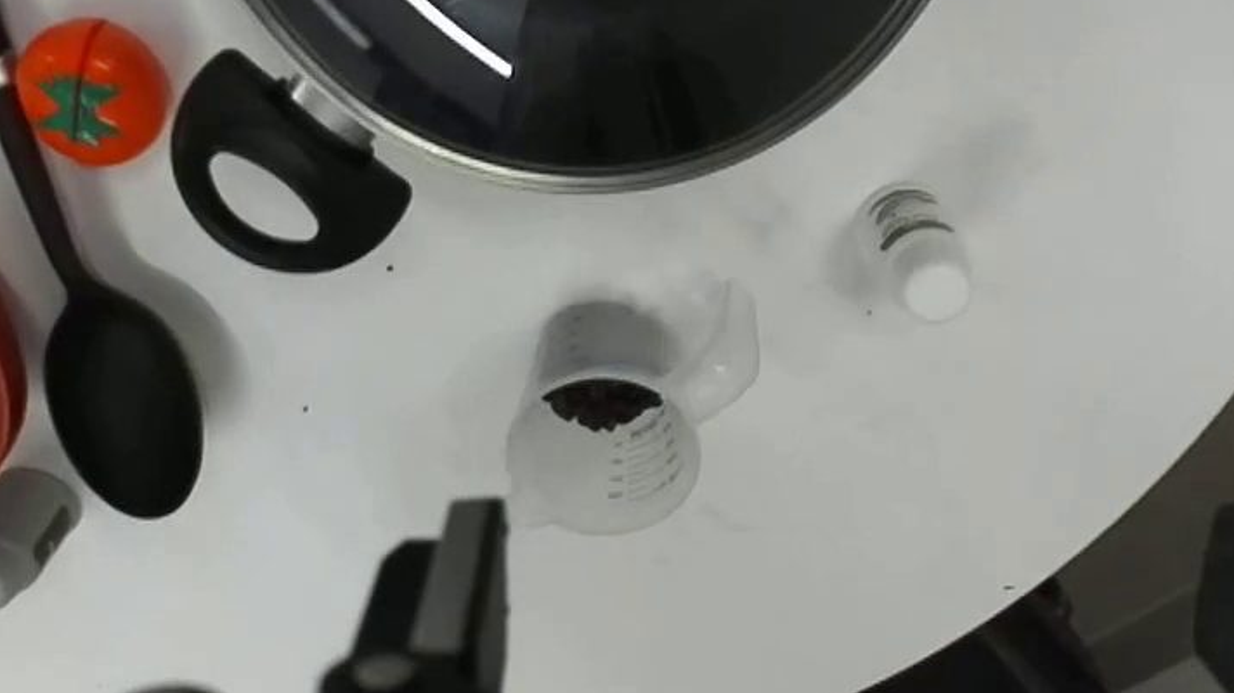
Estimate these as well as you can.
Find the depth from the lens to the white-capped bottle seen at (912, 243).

approx. 518 mm

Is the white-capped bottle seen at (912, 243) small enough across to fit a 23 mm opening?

no

